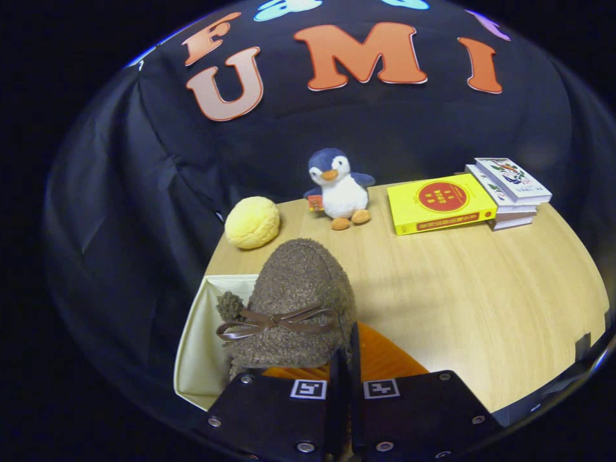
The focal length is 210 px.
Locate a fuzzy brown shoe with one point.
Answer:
(296, 301)

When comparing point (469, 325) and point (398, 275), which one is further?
point (398, 275)

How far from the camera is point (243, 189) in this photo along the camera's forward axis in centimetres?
94.8

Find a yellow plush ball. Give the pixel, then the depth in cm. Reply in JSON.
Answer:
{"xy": [252, 221], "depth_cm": 54.8}

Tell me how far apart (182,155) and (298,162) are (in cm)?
56.5

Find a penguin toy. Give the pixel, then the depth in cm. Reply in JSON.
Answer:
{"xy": [339, 187], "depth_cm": 51.6}

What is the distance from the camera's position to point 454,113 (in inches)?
18.38

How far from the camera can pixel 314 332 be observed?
112 mm

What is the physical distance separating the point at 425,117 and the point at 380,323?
70.1 cm

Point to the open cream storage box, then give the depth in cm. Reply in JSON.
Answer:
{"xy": [203, 347], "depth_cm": 27.2}

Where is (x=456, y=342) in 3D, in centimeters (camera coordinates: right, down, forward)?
(24.4, 22.2, 24.4)

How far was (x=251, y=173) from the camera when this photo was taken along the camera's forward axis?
2.840ft

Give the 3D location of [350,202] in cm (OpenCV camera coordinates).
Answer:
(10.5, -8.4, 52.5)

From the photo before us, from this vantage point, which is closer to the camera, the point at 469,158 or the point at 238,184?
the point at 469,158

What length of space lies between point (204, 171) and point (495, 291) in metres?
1.149

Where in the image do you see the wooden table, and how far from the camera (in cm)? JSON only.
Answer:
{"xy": [475, 308], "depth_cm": 27.2}

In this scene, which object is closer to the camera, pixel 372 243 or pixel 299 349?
pixel 299 349

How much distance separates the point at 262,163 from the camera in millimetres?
812

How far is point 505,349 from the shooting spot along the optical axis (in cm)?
17.8

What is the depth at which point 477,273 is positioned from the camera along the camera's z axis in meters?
0.323

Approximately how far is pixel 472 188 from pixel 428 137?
0.278 metres

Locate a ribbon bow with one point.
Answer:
(276, 321)

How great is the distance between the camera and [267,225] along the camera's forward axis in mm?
564
